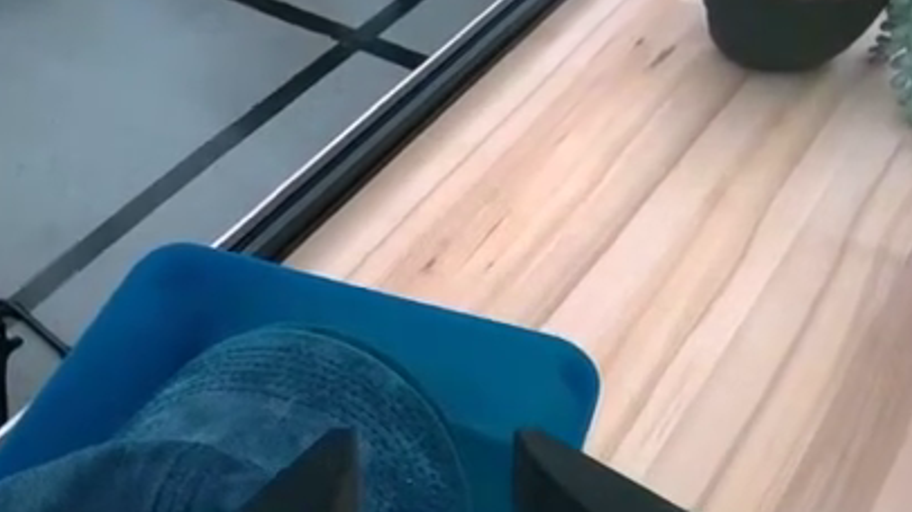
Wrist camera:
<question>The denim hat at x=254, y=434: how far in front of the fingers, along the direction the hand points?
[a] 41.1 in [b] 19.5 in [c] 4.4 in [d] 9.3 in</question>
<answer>[c]</answer>
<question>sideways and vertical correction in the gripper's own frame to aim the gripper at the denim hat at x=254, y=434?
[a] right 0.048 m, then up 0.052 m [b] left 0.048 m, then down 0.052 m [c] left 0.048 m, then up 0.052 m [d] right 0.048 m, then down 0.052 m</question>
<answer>[b]</answer>
